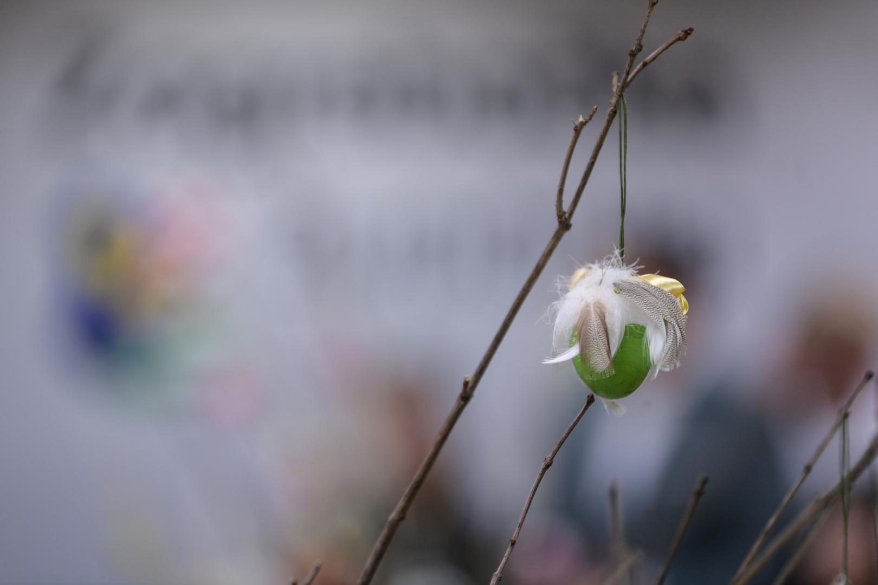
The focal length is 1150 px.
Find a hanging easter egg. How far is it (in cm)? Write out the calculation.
Location: (619, 328)
Opposite edges: (594, 393), (642, 275)
Span in pixels = √((642 - 594)² + (393 - 275)²) = 127 px
True span ≈ 5.5 cm
Depth = focal length × true span / span in pixels = 1150 × 5.5 / 127 = 49.8 cm
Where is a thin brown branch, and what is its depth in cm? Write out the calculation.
Location: (566, 164)
Opposite edges: (557, 222), (594, 106)
Span in pixels = √((594 - 557)² + (222 - 106)²) = 122 px
True span ≈ 4.9 cm
Depth = focal length × true span / span in pixels = 1150 × 4.9 / 122 = 46.2 cm
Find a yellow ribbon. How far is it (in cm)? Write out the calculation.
Location: (668, 287)
Opposite edges: (638, 274), (688, 301)
Span in pixels = √((688 - 638)² + (301 - 274)²) = 57 px
True span ≈ 2.5 cm
Depth = focal length × true span / span in pixels = 1150 × 2.5 / 57 = 50.4 cm
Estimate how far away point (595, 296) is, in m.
0.498
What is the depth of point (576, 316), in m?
0.497
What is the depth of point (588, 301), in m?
0.498
